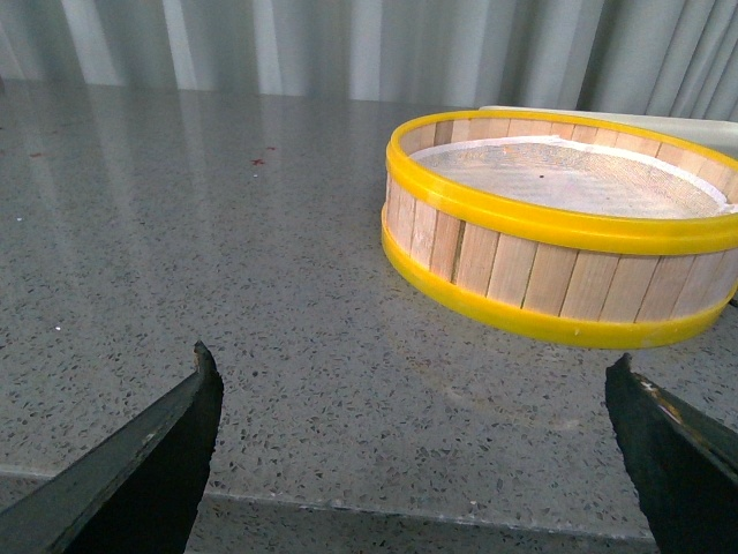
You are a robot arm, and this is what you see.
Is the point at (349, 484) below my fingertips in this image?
yes
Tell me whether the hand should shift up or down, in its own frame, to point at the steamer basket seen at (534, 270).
down
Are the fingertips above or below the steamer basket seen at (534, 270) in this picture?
below
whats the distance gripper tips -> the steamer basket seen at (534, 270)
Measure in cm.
13.1
